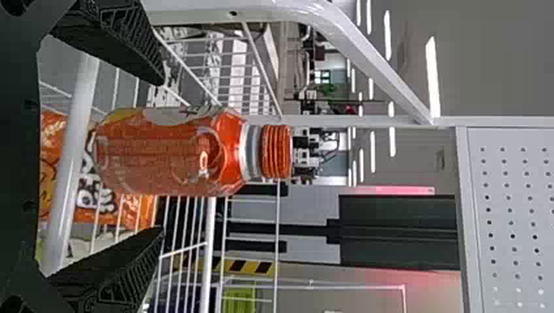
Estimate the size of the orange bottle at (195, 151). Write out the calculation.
Physical size ≈ 12.9 cm
Edges: (94, 151), (290, 151)
Size in the image = 290 - 94 = 196 px
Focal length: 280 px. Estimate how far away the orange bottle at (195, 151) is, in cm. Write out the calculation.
Distance from the camera = focal length × physical size / size in the image = 280 × 12.9 / 196 = 18.4 cm
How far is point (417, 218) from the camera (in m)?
1.244
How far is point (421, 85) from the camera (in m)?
4.287
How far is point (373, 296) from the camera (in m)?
1.777
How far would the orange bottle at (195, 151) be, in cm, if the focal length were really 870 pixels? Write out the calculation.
Distance from the camera = focal length × physical size / size in the image = 870 × 12.9 / 196 = 57.3 cm
